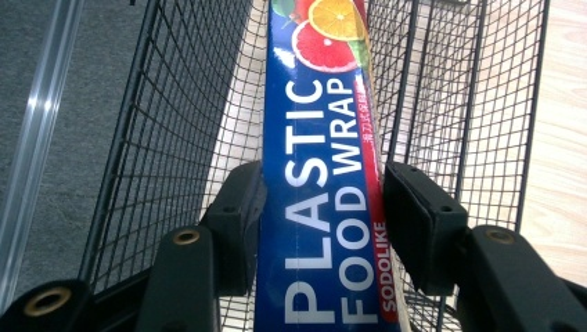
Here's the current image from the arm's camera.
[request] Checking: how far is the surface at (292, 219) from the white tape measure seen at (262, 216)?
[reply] The camera can't see the white tape measure from here.
[request] What's the distance from my viewpoint to the box seen at (321, 201)?
[reply] Roughly 96mm.
[request] What's the distance to the surface at (501, 100) from the camera position?
[reply] Estimated at 362mm.
